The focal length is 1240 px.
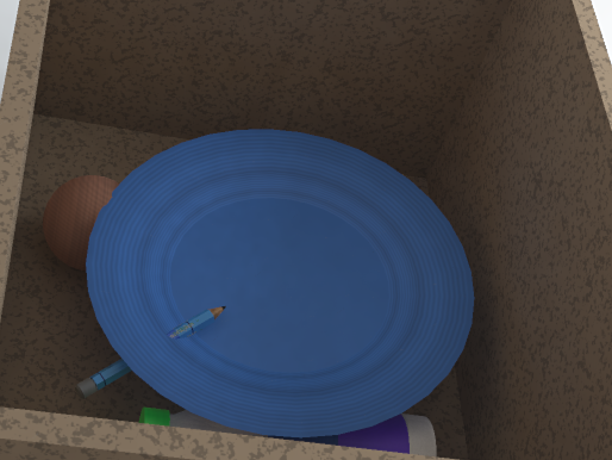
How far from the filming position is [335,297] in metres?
0.705

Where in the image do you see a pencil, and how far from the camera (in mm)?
(123, 366), 650 mm

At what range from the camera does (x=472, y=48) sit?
0.795 metres

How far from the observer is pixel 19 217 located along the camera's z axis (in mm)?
758

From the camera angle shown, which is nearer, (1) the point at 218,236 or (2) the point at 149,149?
(1) the point at 218,236

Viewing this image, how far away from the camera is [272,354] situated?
2.208 feet

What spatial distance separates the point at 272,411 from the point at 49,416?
0.765 feet

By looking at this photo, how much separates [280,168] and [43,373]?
0.614 ft

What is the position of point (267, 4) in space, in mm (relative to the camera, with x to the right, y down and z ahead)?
(-24, -138, 762)

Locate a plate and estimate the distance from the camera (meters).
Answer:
(289, 279), 0.709 meters

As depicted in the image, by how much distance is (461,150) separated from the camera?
818 mm

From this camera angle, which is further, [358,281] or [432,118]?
[432,118]

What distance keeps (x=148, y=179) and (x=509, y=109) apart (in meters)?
0.219

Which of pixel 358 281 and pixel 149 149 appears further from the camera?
pixel 149 149

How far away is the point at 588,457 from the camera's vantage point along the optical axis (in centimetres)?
58.3

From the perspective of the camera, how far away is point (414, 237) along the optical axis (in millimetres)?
734

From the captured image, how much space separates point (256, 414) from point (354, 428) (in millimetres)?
50

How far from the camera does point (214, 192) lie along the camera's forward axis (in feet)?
2.424

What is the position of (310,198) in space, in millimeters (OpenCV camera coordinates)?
(3, -19, 750)
